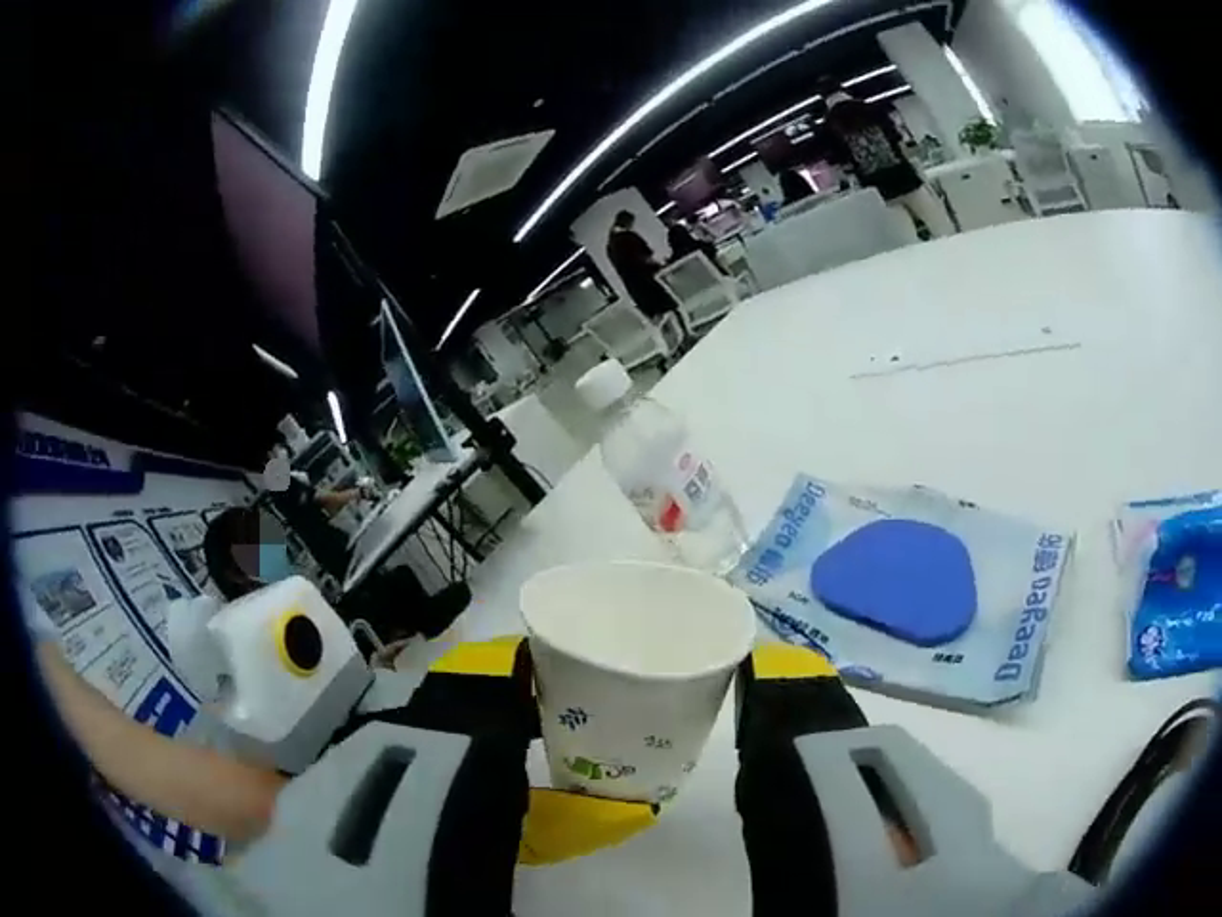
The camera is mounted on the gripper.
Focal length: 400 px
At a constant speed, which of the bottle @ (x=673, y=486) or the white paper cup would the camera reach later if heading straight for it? the bottle
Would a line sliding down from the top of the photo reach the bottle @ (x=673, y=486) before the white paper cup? yes
